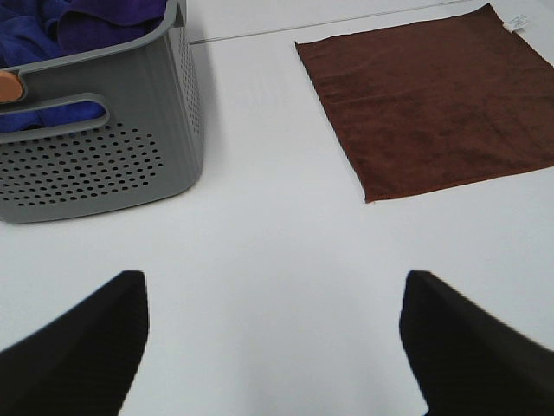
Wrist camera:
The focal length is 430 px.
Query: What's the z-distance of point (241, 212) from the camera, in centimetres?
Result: 46.3
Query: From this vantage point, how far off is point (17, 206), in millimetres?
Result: 434
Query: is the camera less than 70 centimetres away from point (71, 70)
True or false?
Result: true
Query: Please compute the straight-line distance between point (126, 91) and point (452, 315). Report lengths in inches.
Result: 13.0
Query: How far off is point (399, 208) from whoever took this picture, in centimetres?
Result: 45.5
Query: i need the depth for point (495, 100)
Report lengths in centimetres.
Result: 55.7
